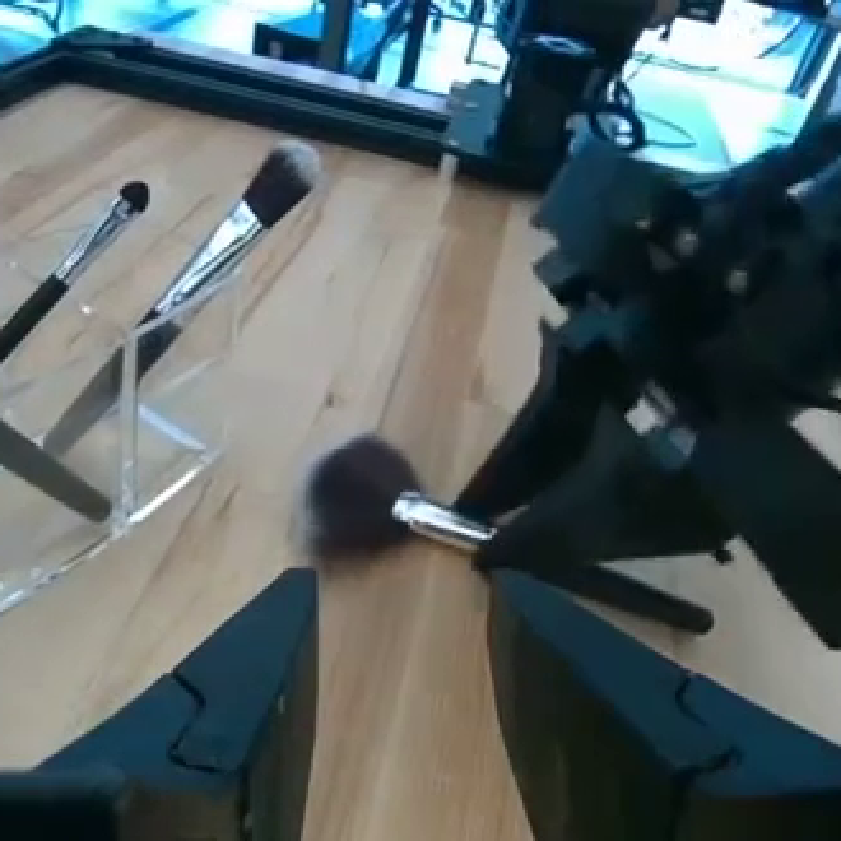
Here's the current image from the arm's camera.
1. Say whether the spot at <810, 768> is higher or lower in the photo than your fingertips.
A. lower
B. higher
A
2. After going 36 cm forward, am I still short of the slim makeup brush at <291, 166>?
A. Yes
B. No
B
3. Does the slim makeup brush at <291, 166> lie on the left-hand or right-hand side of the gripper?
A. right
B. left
B
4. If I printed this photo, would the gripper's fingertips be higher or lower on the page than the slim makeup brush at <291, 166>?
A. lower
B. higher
A
